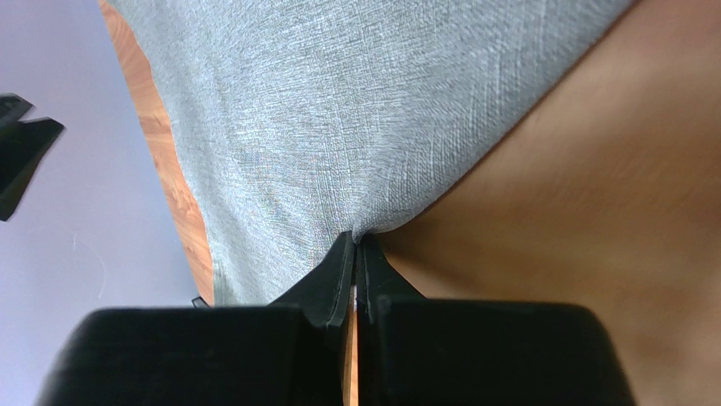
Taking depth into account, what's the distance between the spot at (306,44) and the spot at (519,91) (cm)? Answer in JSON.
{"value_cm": 8.5}
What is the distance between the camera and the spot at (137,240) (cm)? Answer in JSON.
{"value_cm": 52.4}
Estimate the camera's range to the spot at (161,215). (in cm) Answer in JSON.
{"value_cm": 53.4}
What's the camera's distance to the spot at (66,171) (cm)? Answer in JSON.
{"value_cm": 45.6}
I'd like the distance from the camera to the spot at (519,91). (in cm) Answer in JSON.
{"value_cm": 8.3}
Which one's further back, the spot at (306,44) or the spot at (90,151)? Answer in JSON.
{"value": "spot at (90,151)"}
